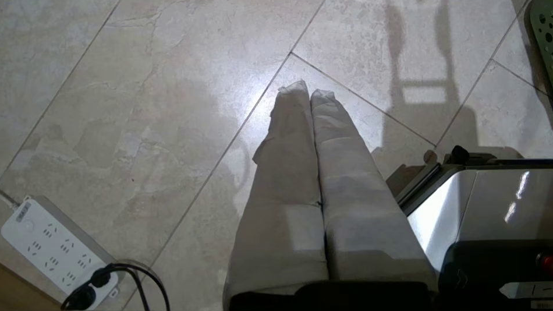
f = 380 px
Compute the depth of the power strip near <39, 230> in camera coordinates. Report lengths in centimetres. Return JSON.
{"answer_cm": 68.4}
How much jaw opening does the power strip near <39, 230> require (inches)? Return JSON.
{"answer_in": 3.9}
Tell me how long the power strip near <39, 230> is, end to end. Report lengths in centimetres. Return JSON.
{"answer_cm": 18.3}
